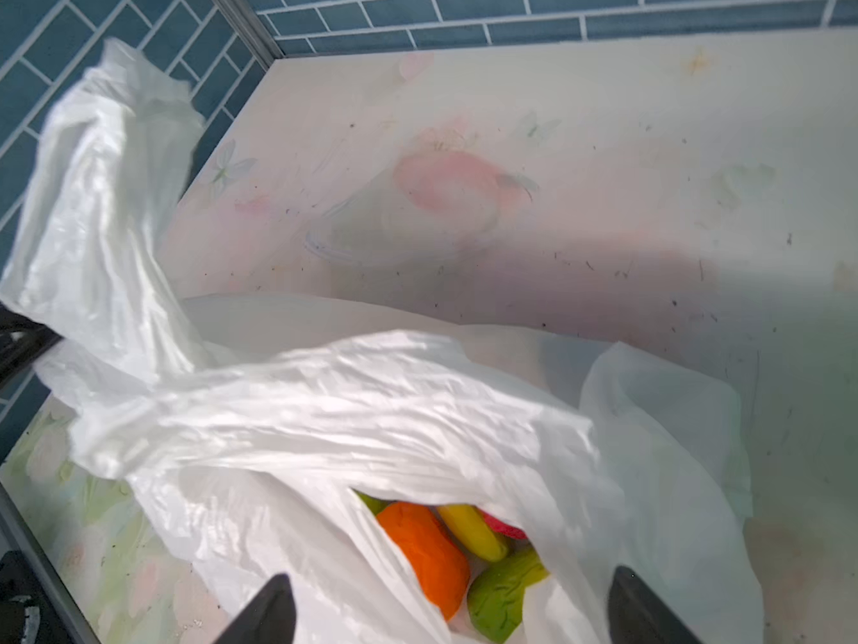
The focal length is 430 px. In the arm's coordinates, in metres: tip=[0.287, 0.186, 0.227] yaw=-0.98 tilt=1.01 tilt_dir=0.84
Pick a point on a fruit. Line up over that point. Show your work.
Fruit: at (495, 593)
Going straight down, the gripper lands at: (568, 592)
Offset right in the image ~ -0.034 m
Offset up in the image ~ 0.000 m
Image right, in the arm's axes = (cos(yaw), sin(yaw)) = (cos(-0.98), sin(-0.98)) = (0.557, -0.830)
Image up, in the arm's axes = (-sin(yaw), cos(yaw)) = (0.830, 0.557)
Move = offset right * image right + offset up * image up = -0.034 * (0.557, -0.830) + 0.000 * (0.830, 0.557) = (-0.019, 0.028) m
Target = tip + move = (0.287, 0.186) + (-0.019, 0.028) = (0.268, 0.214) m
Distance to move = sqrt((-0.019)**2 + 0.028**2) = 0.034 m
Lined up to begin with (within 0.02 m)? 0.034 >= 0.02, so no
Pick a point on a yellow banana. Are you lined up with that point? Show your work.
Yellow banana: at (482, 542)
Going straight down, the gripper lands at: (568, 592)
Offset right in the image ~ -0.039 m
Offset up in the image ~ 0.025 m
Image right, in the arm's axes = (cos(yaw), sin(yaw)) = (cos(-0.98), sin(-0.98)) = (0.557, -0.830)
Image up, in the arm's axes = (-sin(yaw), cos(yaw)) = (0.830, 0.557)
Move = offset right * image right + offset up * image up = -0.039 * (0.557, -0.830) + 0.025 * (0.830, 0.557) = (-0.001, 0.046) m
Target = tip + move = (0.287, 0.186) + (-0.001, 0.046) = (0.286, 0.232) m
Distance to move = sqrt((-0.001)**2 + 0.046**2) = 0.046 m
Lined up (within 0.02 m)? 0.046 >= 0.02, so no
